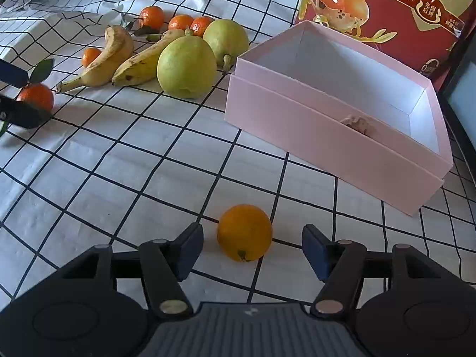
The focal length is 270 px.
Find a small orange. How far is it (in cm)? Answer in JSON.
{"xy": [245, 227], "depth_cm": 14.6}
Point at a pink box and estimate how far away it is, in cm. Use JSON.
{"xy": [294, 87], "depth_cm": 19.4}
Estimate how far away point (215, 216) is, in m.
0.180
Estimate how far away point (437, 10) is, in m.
0.236
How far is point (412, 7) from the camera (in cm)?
25.2
